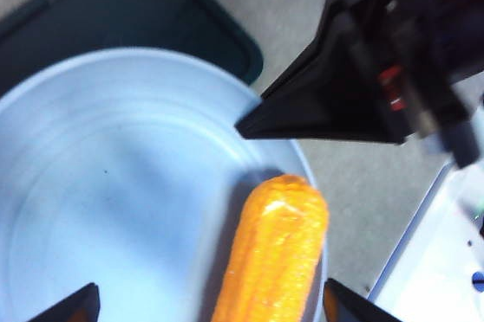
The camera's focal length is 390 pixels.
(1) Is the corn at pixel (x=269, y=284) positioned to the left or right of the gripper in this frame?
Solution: right
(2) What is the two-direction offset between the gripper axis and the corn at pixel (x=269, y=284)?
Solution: 3.0cm to the right; 5.1cm down
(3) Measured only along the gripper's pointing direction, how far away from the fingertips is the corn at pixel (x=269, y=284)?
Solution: approximately 8.3cm
